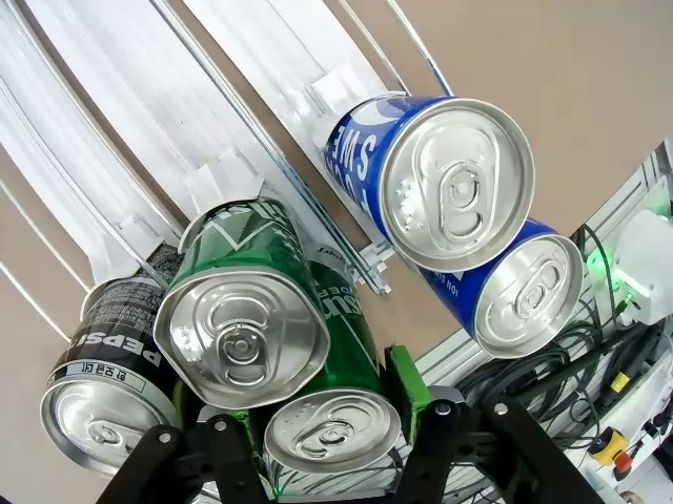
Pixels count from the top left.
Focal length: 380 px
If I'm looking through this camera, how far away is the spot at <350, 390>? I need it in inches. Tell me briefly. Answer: About 4.7 inches.
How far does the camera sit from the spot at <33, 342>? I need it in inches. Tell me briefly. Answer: Roughly 9.4 inches from the viewpoint.
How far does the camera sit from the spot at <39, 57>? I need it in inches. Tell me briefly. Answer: Estimated at 6.4 inches.
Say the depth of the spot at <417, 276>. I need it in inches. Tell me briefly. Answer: Estimated at 10.9 inches.
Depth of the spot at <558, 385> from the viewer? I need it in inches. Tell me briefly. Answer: About 21.8 inches.
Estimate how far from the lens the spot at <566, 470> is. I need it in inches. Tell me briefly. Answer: Approximately 2.8 inches.
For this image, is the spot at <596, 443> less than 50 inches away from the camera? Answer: yes
